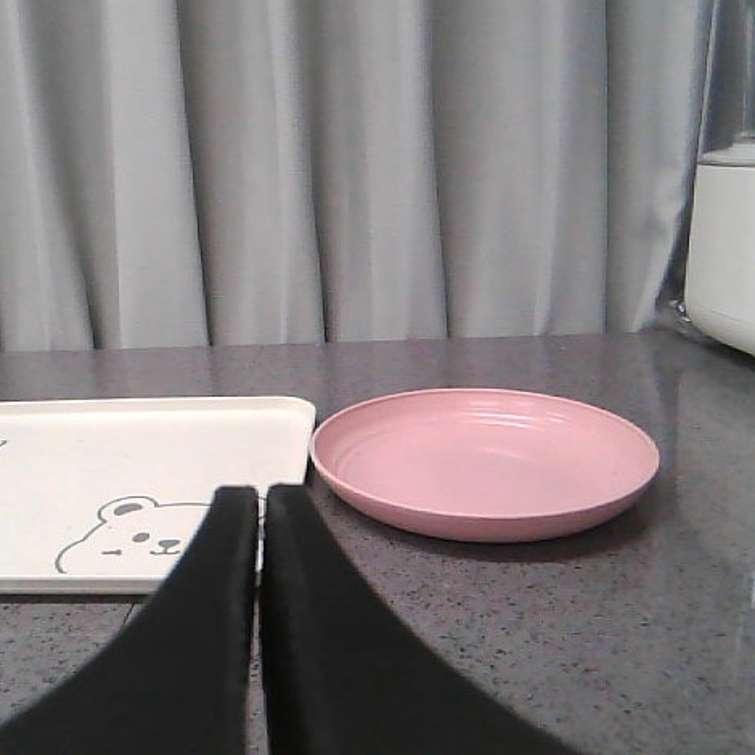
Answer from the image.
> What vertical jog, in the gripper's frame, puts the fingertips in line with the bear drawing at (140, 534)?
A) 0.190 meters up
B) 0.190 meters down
B) 0.190 meters down
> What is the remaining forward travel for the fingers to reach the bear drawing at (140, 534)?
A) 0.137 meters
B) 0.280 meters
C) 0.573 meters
B) 0.280 meters
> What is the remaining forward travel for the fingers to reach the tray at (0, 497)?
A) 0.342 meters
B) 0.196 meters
A) 0.342 meters
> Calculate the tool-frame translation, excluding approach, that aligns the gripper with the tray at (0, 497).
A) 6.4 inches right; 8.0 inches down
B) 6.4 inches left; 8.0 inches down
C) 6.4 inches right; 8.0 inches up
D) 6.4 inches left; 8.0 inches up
B) 6.4 inches left; 8.0 inches down
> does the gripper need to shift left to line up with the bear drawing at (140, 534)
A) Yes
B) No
A) Yes
